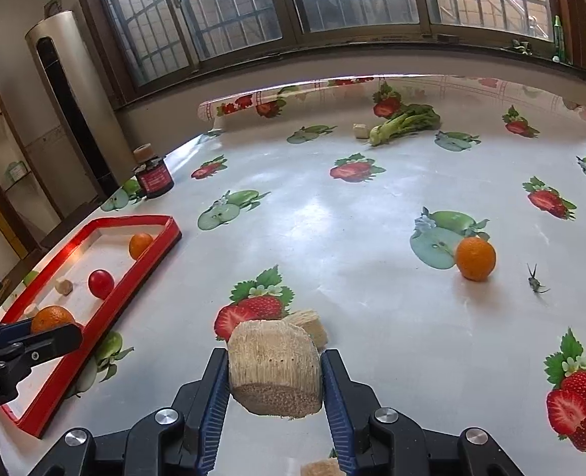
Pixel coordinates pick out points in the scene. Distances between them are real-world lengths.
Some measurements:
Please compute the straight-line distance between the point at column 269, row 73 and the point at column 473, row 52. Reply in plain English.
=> About 94.7 cm apart.
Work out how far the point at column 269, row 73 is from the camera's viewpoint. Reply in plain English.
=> 138.9 cm, roughly.
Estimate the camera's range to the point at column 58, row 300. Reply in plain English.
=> 33.0 cm or so.
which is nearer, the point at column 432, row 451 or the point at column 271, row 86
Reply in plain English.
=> The point at column 432, row 451 sits closer.
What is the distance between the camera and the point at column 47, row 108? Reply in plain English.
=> Close to 158.8 cm.
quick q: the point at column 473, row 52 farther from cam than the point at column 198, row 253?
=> yes
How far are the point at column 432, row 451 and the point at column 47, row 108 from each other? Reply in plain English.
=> Somewhere around 257.3 cm.
